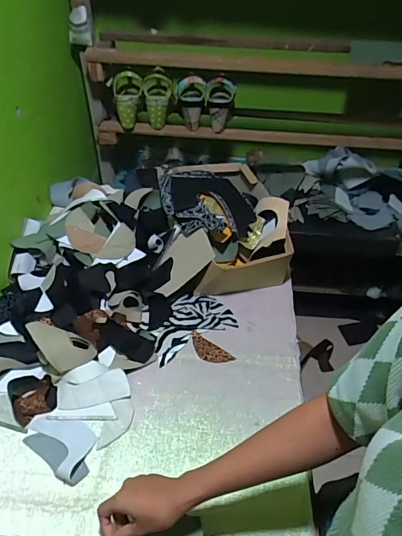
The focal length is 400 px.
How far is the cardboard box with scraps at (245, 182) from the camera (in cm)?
92.9
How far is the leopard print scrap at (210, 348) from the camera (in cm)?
77.3
